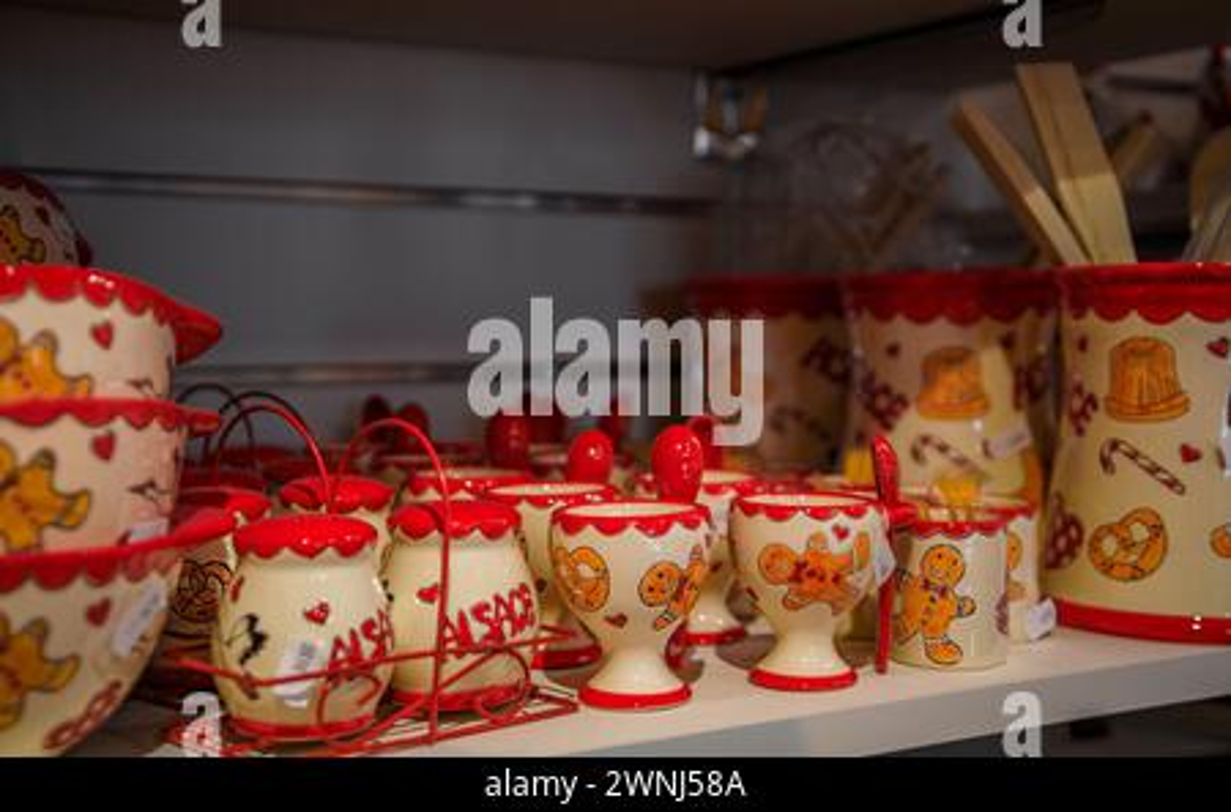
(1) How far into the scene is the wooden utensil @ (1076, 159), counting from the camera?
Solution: 1.08m
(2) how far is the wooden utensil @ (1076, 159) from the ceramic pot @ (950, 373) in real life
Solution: 0.13m
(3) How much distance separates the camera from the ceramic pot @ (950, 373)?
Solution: 1.12m
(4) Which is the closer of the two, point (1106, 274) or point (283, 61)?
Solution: point (1106, 274)
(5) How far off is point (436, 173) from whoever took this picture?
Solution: 1.27m
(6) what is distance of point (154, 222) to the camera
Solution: 1.18m
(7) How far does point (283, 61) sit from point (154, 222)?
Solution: 0.12m
